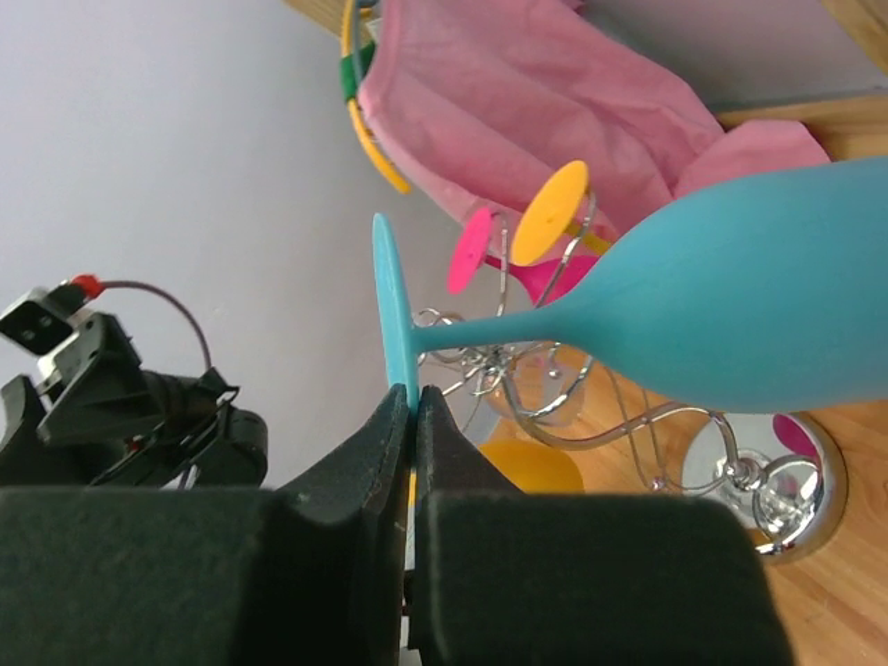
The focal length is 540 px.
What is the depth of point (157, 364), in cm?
77.7
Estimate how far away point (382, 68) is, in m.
0.510
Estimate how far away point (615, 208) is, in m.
0.676
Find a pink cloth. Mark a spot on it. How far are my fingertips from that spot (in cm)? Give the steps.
Where the fingertips would meet: pixel (416, 400), depth ≈ 14.9 cm
Pink cloth: pixel (482, 96), depth ≈ 57.7 cm
Ahead = object depth - fingertip depth = 57.7 - 14.9 = 42.8 cm
Right of the fingertips ≈ 5.2 cm
Down from the fingertips ≈ -26.9 cm
Total distance = √(ahead² + right² + down²) = √(42.8² + 5.2² + (-26.9)²) = 50.8 cm
